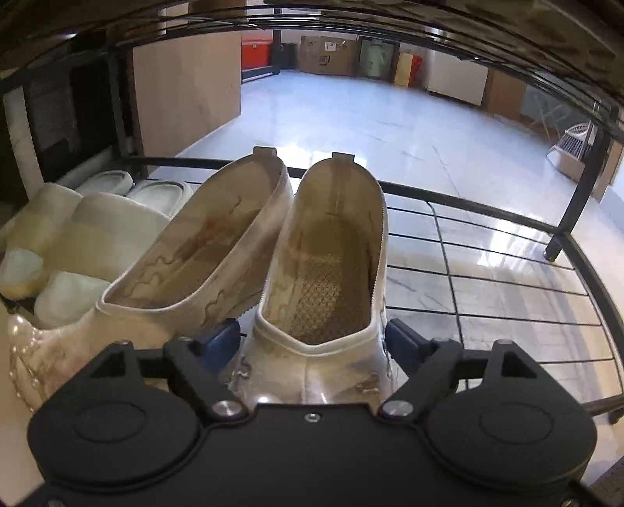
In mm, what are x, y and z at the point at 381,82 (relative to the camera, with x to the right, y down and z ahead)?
(596, -1549, 2196)

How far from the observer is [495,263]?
36.1 cm

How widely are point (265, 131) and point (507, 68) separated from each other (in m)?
0.604

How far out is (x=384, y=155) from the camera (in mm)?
647

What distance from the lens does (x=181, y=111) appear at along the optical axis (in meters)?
0.495

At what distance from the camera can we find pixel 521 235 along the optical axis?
0.427 metres

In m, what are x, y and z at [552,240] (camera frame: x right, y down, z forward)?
(0.420, -0.029, 0.387)

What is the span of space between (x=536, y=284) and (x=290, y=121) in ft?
2.493

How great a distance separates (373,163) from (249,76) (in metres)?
1.515

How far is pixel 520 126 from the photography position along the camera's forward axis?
1.695 m

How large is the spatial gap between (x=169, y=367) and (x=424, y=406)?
0.238 ft

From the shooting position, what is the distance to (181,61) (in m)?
0.428

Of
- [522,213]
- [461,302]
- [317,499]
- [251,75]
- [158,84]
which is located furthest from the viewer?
[251,75]

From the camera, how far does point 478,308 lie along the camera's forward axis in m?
0.296

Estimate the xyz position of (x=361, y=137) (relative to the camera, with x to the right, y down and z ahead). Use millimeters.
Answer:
(131, -327, 743)

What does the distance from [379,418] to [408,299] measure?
10.22 inches

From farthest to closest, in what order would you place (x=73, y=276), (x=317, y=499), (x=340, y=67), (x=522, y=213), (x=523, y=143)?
(x=340, y=67) > (x=523, y=143) > (x=522, y=213) > (x=73, y=276) > (x=317, y=499)

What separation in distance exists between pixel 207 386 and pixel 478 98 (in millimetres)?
2581

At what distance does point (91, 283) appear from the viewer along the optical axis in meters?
0.173

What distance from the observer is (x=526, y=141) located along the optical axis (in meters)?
1.280

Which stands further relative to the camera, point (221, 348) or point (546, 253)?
point (546, 253)

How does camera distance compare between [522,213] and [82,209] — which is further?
[522,213]

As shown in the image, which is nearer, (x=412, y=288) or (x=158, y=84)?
(x=412, y=288)
